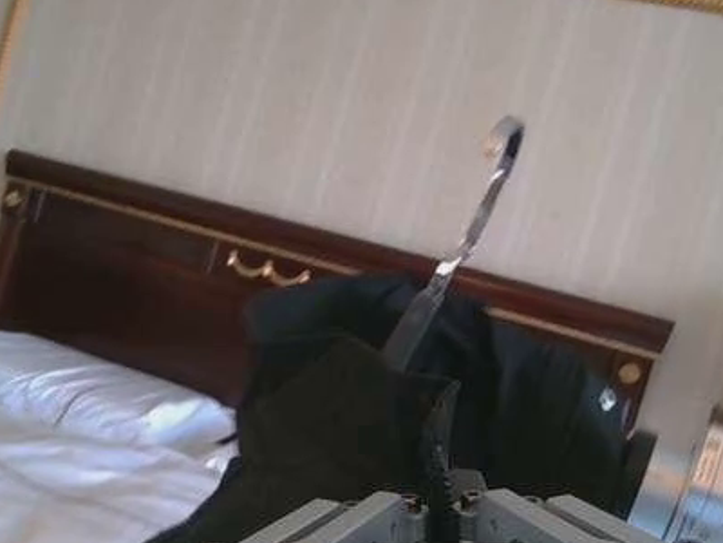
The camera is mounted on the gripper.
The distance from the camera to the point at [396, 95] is 6.4 feet.
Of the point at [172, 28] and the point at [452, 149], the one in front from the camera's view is the point at [452, 149].
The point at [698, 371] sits 5.4 feet from the camera.
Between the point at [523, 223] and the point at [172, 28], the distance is 3.9 feet.
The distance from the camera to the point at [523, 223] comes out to 5.9 feet.
